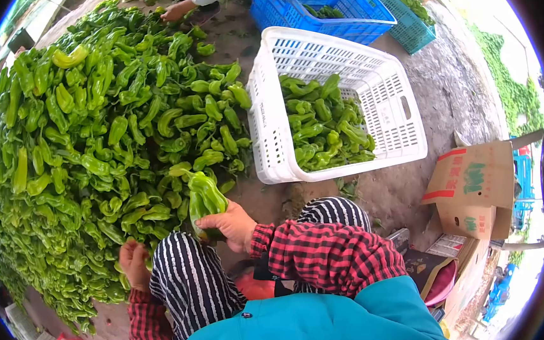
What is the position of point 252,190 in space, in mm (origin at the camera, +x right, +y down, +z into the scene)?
(-71, 75, 706)

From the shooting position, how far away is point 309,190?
0.766 m

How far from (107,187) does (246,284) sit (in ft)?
1.878

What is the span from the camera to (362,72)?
27.36 inches

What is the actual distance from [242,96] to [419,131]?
689 millimetres

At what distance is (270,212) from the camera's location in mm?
719

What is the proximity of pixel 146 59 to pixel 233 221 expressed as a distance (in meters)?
0.636

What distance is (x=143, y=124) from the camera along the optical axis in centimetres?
51.2

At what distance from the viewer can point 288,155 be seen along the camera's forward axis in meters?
0.396

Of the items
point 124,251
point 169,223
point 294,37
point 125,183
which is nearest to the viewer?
point 124,251

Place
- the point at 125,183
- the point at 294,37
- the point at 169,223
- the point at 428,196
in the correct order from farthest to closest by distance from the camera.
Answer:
the point at 428,196 > the point at 169,223 > the point at 125,183 > the point at 294,37

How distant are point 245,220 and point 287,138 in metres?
0.191

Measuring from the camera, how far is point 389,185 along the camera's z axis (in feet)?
2.851

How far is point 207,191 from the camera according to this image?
0.997 ft

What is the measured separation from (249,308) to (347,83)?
0.919m

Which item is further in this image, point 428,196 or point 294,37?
point 428,196

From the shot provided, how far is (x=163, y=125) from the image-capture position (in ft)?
1.870

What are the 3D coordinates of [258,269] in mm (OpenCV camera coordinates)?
(-23, 177, 315)

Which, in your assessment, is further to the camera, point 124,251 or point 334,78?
point 334,78

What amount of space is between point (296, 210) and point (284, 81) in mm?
483

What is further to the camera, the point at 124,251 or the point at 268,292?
the point at 268,292

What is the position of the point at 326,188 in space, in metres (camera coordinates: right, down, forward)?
(0.233, 0.079, 0.812)

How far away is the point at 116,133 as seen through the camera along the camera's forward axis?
0.445 metres
